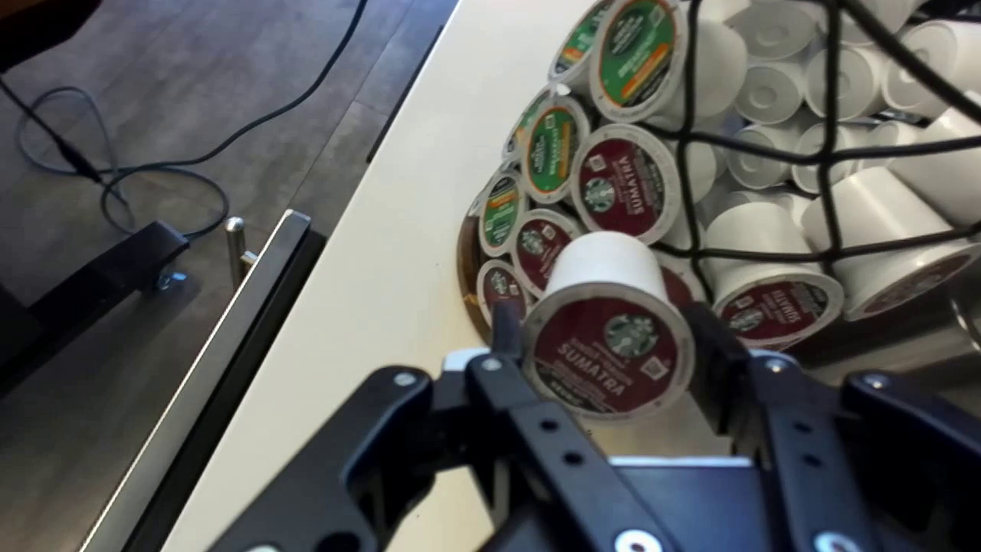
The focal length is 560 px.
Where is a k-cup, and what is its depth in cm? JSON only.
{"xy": [608, 334], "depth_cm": 15.3}
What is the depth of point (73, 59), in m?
1.266
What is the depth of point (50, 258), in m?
1.106
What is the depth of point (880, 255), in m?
0.207
